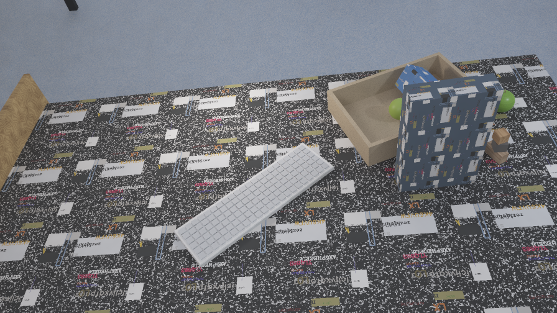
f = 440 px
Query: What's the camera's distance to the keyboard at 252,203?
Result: around 3.8 feet
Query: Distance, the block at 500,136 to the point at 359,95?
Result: around 1.4 feet
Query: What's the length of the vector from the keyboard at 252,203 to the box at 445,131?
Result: around 1.6 feet
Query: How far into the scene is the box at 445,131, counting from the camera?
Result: around 3.2 feet
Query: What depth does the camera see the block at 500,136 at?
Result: around 3.6 feet
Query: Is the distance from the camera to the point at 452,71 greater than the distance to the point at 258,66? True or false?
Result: false
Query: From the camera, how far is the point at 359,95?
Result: around 4.5 feet
